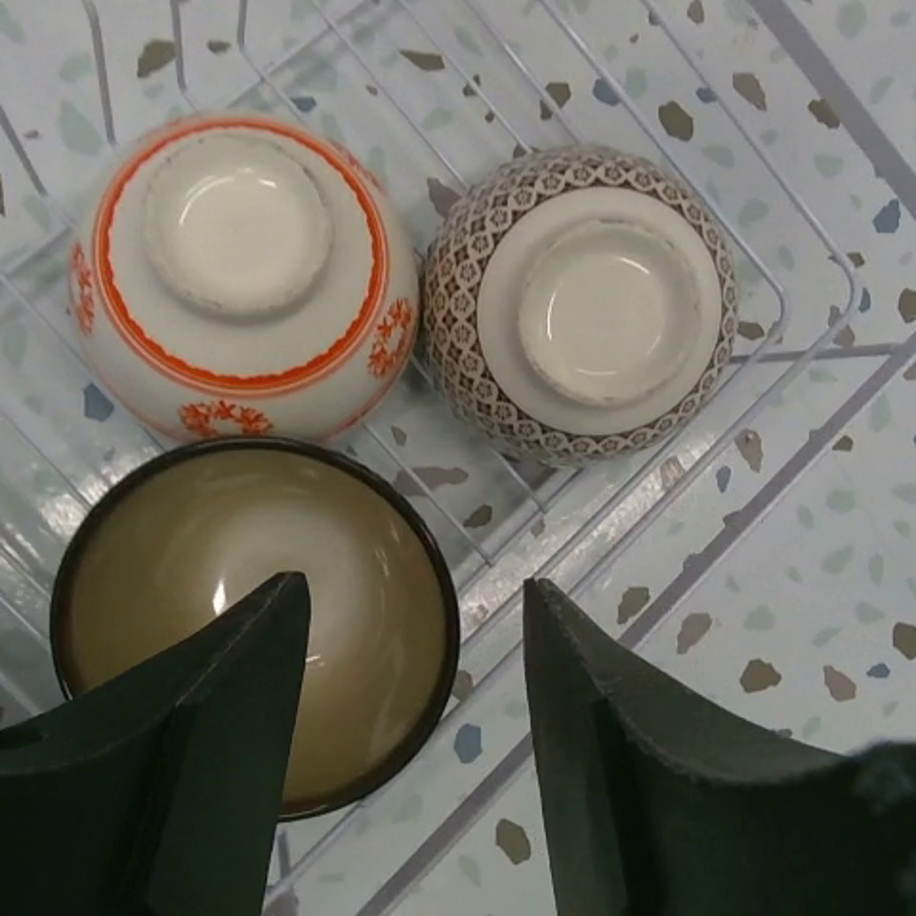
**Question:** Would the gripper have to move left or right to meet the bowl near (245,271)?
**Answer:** left

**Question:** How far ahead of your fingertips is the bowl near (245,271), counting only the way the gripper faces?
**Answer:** 9 centimetres

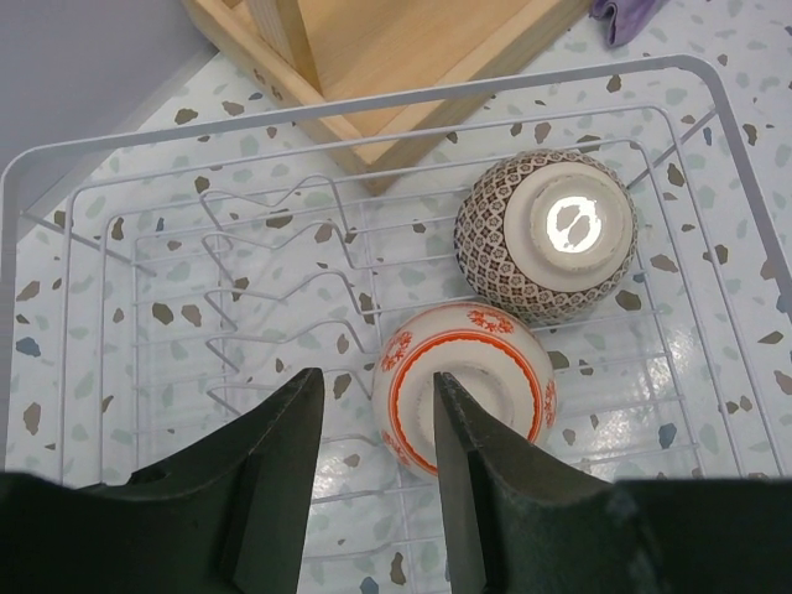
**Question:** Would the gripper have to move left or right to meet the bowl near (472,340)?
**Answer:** right

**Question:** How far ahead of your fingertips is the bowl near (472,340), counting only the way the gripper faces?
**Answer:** 7 centimetres

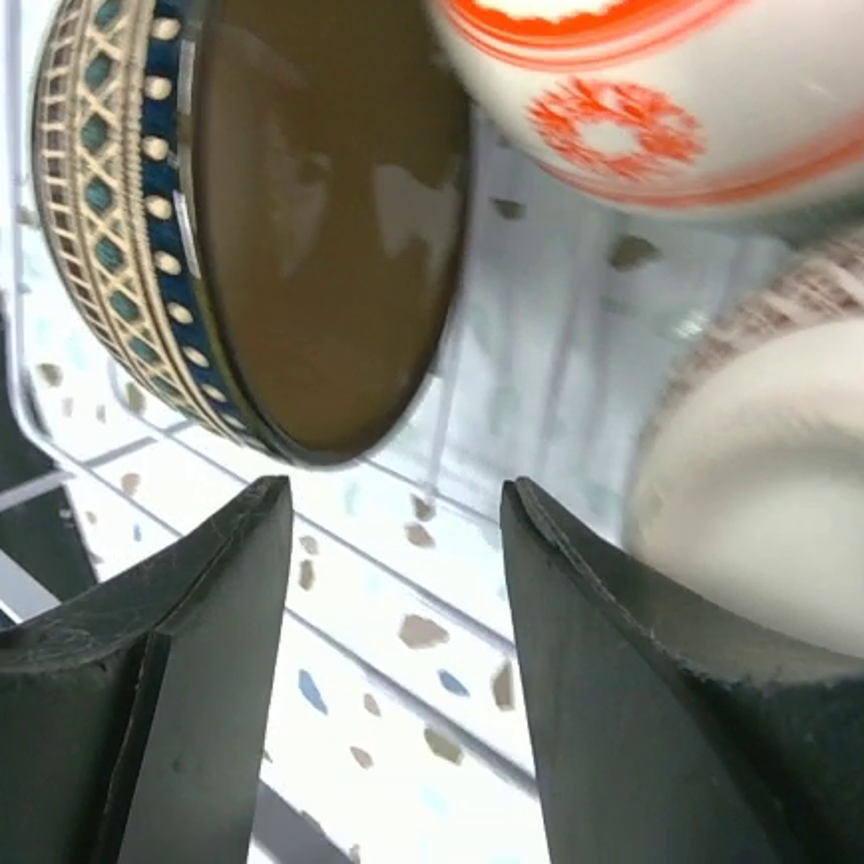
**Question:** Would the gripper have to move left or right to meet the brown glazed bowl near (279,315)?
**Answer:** left

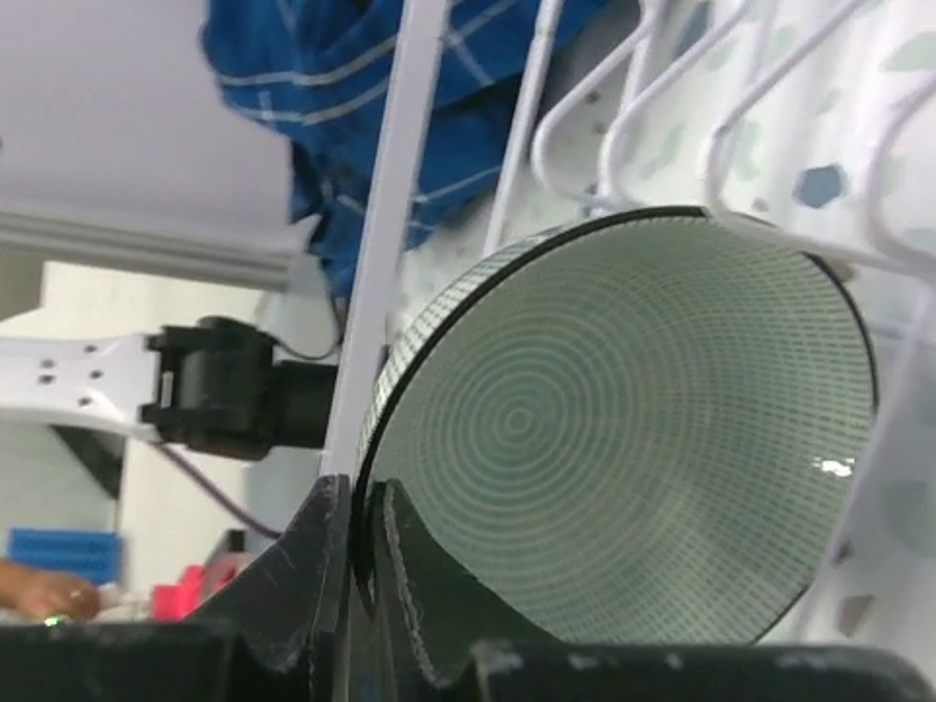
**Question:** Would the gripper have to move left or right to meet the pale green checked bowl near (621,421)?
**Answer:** right

